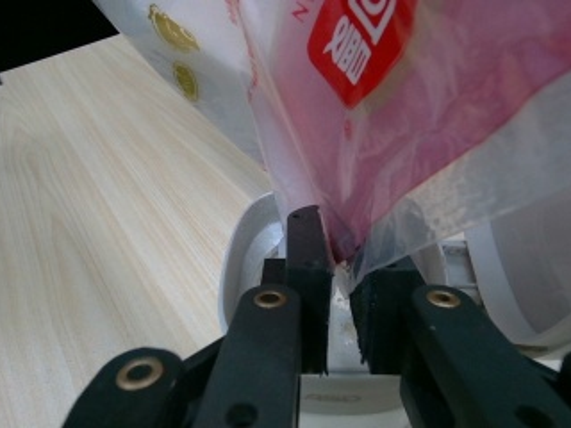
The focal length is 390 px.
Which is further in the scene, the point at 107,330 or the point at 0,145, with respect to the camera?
the point at 0,145

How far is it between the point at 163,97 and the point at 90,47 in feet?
0.630

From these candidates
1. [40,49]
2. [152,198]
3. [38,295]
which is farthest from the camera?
[40,49]

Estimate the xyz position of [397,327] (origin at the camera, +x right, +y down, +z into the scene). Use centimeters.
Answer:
(2.3, 2.3, 7.8)

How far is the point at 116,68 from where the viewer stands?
47.0cm

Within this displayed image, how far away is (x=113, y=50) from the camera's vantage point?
505mm

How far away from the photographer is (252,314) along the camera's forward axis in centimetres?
6.8

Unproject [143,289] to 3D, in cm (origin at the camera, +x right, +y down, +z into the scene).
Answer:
(-9.2, 4.9, 25.4)

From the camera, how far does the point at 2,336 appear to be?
0.793 ft

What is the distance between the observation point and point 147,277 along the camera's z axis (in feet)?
0.855

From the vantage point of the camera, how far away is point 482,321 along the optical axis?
6.4 cm

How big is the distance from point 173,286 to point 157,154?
14.4 cm

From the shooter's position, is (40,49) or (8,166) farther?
(40,49)

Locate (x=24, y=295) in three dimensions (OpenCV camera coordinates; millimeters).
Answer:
(-173, 54, 261)

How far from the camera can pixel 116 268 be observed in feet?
0.879

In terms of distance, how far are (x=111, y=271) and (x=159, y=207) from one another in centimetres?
6.1

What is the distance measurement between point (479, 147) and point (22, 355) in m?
0.269

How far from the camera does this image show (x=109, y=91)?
43.4 cm

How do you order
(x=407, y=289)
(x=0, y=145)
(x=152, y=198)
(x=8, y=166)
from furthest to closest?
1. (x=0, y=145)
2. (x=8, y=166)
3. (x=152, y=198)
4. (x=407, y=289)

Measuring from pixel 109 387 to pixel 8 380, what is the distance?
22.4 cm

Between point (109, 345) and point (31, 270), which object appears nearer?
point (109, 345)

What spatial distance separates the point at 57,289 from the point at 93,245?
0.038m

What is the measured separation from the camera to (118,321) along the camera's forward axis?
240 millimetres
